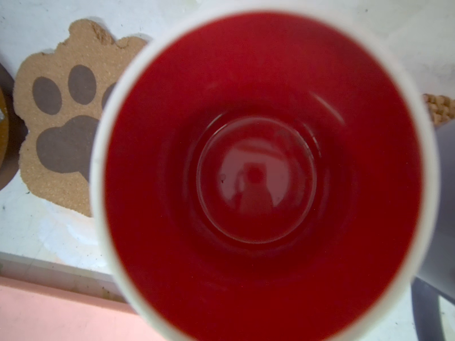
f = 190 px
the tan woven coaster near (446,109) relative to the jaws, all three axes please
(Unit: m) 0.128 m right; 0.070 m up; 0.067 m forward
